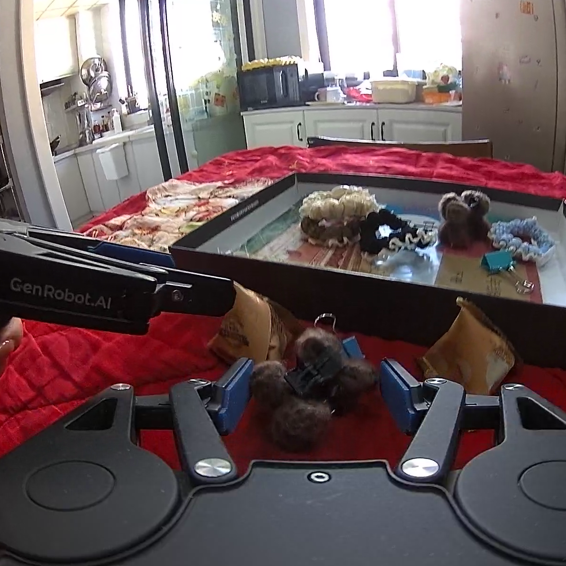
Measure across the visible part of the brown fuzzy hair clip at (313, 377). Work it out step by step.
Physical size ≈ 4.8 cm
Edge pixels: (269, 421), (343, 349)
Size in the image = √((343 − 269)² + (421 − 349)²) = 103 px
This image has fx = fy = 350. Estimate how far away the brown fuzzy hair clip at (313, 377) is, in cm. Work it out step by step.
Distance = focal length × physical size ÷ size in the image = 350 × 4.8 ÷ 103 = 16.3 cm
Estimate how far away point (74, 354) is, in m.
0.213
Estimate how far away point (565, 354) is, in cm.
16.1
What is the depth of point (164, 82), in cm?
160.6
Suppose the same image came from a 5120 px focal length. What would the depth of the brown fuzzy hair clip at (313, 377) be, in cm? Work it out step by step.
Distance = focal length × physical size ÷ size in the image = 5120 × 4.8 ÷ 103 = 238.6 cm
